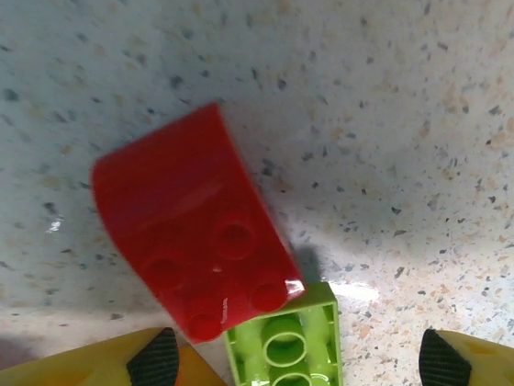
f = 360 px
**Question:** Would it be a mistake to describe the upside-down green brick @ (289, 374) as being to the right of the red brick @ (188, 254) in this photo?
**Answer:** No.

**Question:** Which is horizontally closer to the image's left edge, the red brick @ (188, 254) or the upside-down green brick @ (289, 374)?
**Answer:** The red brick.

